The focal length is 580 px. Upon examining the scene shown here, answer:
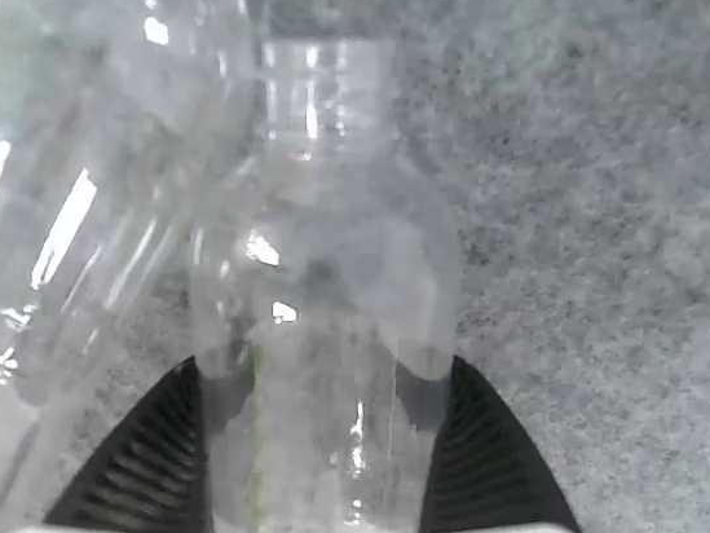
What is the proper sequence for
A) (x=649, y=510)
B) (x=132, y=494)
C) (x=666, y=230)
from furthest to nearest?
(x=649, y=510)
(x=666, y=230)
(x=132, y=494)

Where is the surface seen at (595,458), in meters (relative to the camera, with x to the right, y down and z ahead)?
(0.055, 0.044, 0.134)

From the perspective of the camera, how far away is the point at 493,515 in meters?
0.087

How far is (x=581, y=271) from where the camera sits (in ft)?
0.377

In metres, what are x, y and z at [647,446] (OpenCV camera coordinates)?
(0.066, 0.041, 0.133)

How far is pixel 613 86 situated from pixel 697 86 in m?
0.015

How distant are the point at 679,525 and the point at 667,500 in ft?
0.033

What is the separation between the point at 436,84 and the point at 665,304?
0.065m

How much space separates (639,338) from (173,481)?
0.094 metres

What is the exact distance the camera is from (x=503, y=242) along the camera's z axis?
0.112 metres

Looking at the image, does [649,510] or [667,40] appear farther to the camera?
[649,510]

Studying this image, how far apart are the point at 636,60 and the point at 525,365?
0.062m

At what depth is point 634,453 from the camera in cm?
13.4

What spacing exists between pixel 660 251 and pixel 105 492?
0.350 feet

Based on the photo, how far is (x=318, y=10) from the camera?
95mm

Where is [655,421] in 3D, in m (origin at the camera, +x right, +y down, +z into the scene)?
(0.067, 0.034, 0.130)

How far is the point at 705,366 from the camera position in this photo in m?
0.125

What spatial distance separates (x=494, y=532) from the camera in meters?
0.083

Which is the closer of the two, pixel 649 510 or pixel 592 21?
pixel 592 21

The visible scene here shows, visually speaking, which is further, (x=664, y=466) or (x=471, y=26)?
(x=664, y=466)

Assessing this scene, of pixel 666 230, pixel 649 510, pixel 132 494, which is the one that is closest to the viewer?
pixel 132 494

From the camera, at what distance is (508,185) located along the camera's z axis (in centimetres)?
10.8

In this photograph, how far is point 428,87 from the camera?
100 millimetres
